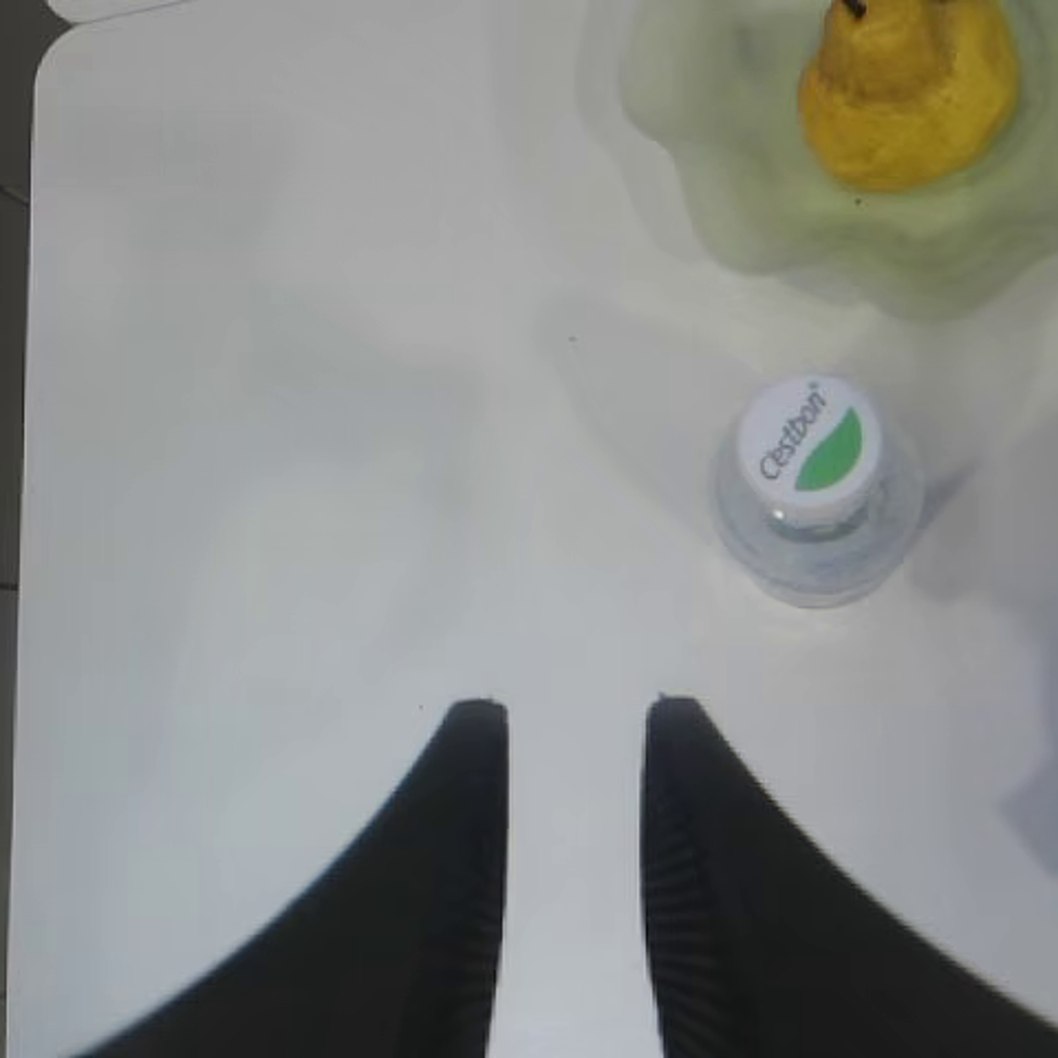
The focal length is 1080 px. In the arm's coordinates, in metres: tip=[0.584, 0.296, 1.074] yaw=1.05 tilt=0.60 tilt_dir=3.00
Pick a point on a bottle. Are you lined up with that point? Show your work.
Bottle: pixel (818, 479)
Going straight down, the gripper lands at: (755, 719)
Offset right in the picture ≈ 0.028 m
Offset up in the picture ≈ 0.056 m
Picture right, in the arm's axes = (cos(yaw), sin(yaw)) = (cos(1.05), sin(1.05)) = (0.498, 0.867)
Picture up, in the arm's axes = (-sin(yaw), cos(yaw)) = (-0.867, 0.498)
Move = offset right * picture right + offset up * picture up = 0.028 * (0.498, 0.867) + 0.056 * (-0.867, 0.498) = (-0.035, 0.052) m
Target = tip + move = (0.584, 0.296) + (-0.035, 0.052) = (0.549, 0.348) m
Length of the move = sqrt((-0.035)^2 + 0.052^2) = 0.063 m
Lined up (within 0.02 m)? 0.063 >= 0.02, so no
